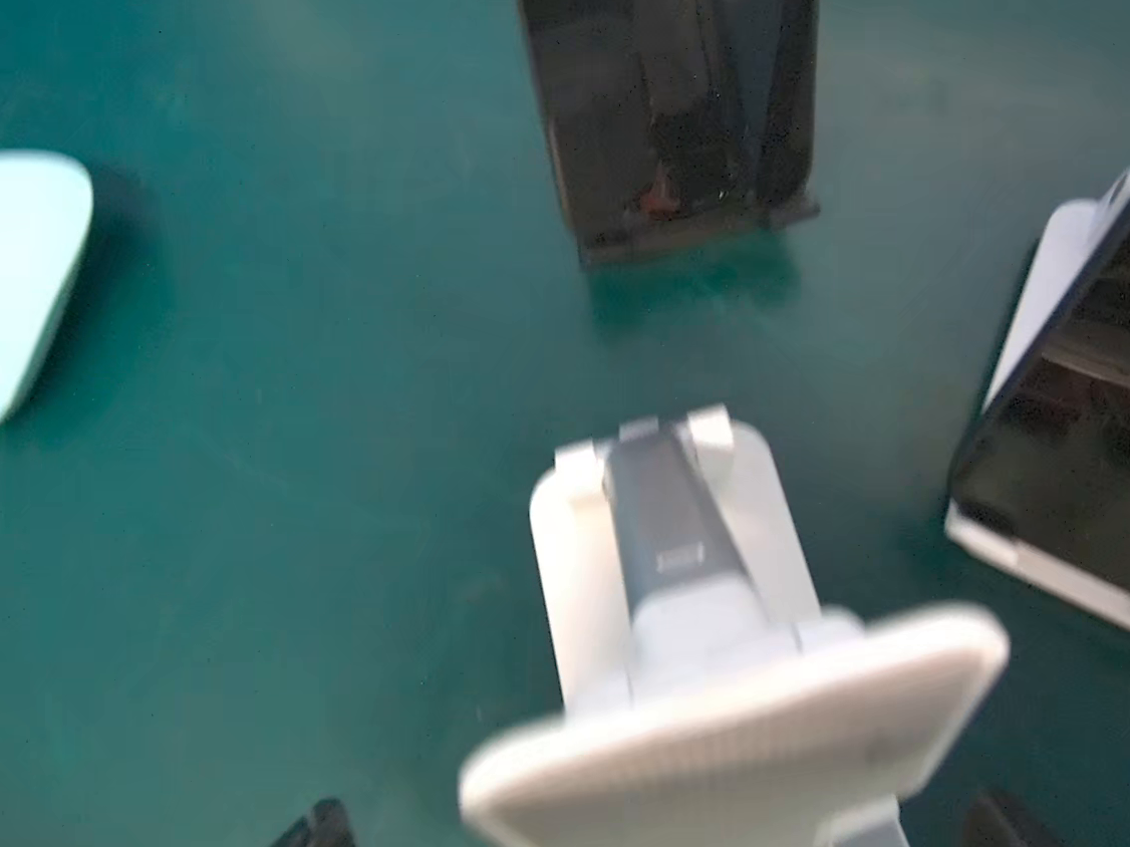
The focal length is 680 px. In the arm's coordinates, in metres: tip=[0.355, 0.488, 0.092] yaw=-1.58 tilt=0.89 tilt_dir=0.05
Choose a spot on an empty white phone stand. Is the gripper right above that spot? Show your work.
Empty white phone stand: at (719, 706)
Where the gripper would land: (637, 829)
Offset right in the image ≈ 0.011 m
Offset up in the image ≈ 0.013 m
Image right, in the arm's axes = (cos(yaw), sin(yaw)) = (cos(-1.58), sin(-1.58)) = (-0.009, -1.000)
Image up, in the arm's axes = (-sin(yaw), cos(yaw)) = (1.000, -0.009)
Move = offset right × image right + offset up × image up = 0.011 × (-0.009, -1.000) + 0.013 × (1.000, -0.009) = (0.013, -0.011) m
New position = tip + move = (0.355, 0.488) + (0.013, -0.011) = (0.368, 0.477) m
Distance to move = √(0.013² + (-0.011)²) = 0.017 m
Lined up (within 0.02 m)? 0.017 < 0.02, so yes
